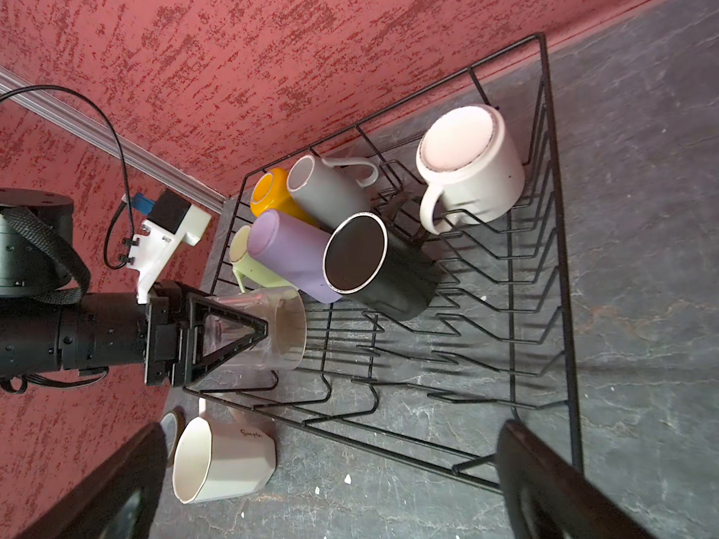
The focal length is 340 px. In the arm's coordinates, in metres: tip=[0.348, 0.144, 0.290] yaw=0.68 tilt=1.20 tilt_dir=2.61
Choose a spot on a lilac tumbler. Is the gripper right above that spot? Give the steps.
Lilac tumbler: pixel (287, 243)
Going straight down, the gripper lands at: (561, 472)
Gap right in the picture ≈ -0.172 m
Gap up in the picture ≈ 0.210 m
Picture right, in the arm's axes = (cos(yaw), sin(yaw)) = (cos(0.68), sin(0.68)) = (0.778, 0.629)
Picture up, in the arm's axes = (-sin(yaw), cos(yaw)) = (-0.629, 0.778)
Move = gap right * picture right + gap up * picture up = -0.172 * (0.778, 0.629) + 0.210 * (-0.629, 0.778) = (-0.266, 0.055) m
New position = tip + move = (0.348, 0.144) + (-0.266, 0.055) = (0.082, 0.199) m
Length of the move = sqrt((-0.266)^2 + 0.055^2) = 0.272 m
Lined up (within 0.02 m)? 0.272 >= 0.02, so no
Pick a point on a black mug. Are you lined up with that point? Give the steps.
Black mug: pixel (380, 273)
Going straight down, the gripper lands at: (561, 472)
Gap right in the picture ≈ -0.067 m
Gap up in the picture ≈ 0.140 m
Picture right, in the arm's axes = (cos(yaw), sin(yaw)) = (cos(0.68), sin(0.68)) = (0.778, 0.629)
Picture up, in the arm's axes = (-sin(yaw), cos(yaw)) = (-0.629, 0.778)
Move = gap right * picture right + gap up * picture up = -0.067 * (0.778, 0.629) + 0.140 * (-0.629, 0.778) = (-0.140, 0.067) m
New position = tip + move = (0.348, 0.144) + (-0.140, 0.067) = (0.208, 0.211) m
Length of the move = sqrt((-0.140)^2 + 0.067^2) = 0.155 m
Lined up (within 0.02 m)? 0.155 >= 0.02, so no
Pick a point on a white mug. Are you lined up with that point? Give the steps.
White mug: pixel (468, 160)
Going straight down, the gripper lands at: (561, 472)
Gap right in the picture ≈ 0.027 m, ignoring height (the point only appears left of the landing spot because of the viewpoint)
Gap up in the picture ≈ 0.215 m
Picture right, in the arm's axes = (cos(yaw), sin(yaw)) = (cos(0.68), sin(0.68)) = (0.778, 0.629)
Picture up, in the arm's axes = (-sin(yaw), cos(yaw)) = (-0.629, 0.778)
Move = gap right * picture right + gap up * picture up = 0.027 * (0.778, 0.629) + 0.215 * (-0.629, 0.778) = (-0.114, 0.184) m
New position = tip + move = (0.348, 0.144) + (-0.114, 0.184) = (0.234, 0.328) m
Length of the move = sqrt((-0.114)^2 + 0.184^2) = 0.216 m
Lined up (within 0.02 m)? 0.216 >= 0.02, so no
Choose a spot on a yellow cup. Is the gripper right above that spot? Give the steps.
Yellow cup: pixel (269, 195)
Going straight down, the gripper lands at: (561, 472)
Gap right in the picture ≈ -0.229 m
Gap up in the picture ≈ 0.320 m
Picture right, in the arm's axes = (cos(yaw), sin(yaw)) = (cos(0.68), sin(0.68)) = (0.778, 0.629)
Picture up, in the arm's axes = (-sin(yaw), cos(yaw)) = (-0.629, 0.778)
Move = gap right * picture right + gap up * picture up = -0.229 * (0.778, 0.629) + 0.320 * (-0.629, 0.778) = (-0.379, 0.105) m
New position = tip + move = (0.348, 0.144) + (-0.379, 0.105) = (-0.031, 0.249) m
Length of the move = sqrt((-0.379)^2 + 0.105^2) = 0.393 m
Lined up (within 0.02 m)? 0.393 >= 0.02, so no
